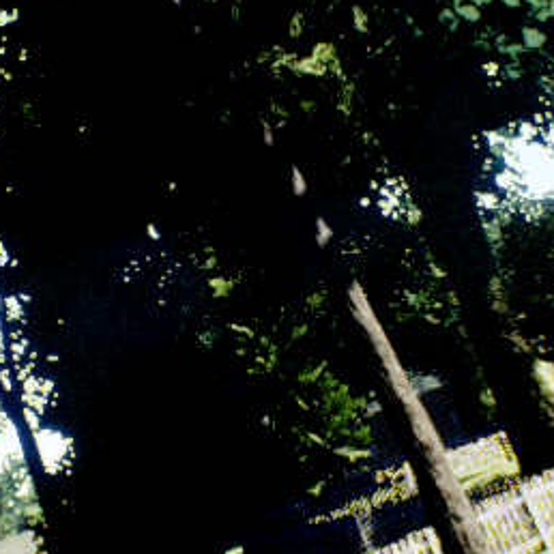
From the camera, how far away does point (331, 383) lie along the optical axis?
2004 inches

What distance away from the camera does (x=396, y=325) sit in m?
57.6

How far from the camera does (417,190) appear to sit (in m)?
26.4

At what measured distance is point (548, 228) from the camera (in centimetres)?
2004

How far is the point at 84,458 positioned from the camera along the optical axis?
16885mm

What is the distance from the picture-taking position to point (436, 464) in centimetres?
943

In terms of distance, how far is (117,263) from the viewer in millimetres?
27930

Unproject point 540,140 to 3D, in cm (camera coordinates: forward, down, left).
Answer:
(3774, -742, -1408)

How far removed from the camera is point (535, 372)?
23.7 metres

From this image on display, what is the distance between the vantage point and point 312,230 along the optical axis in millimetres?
10282
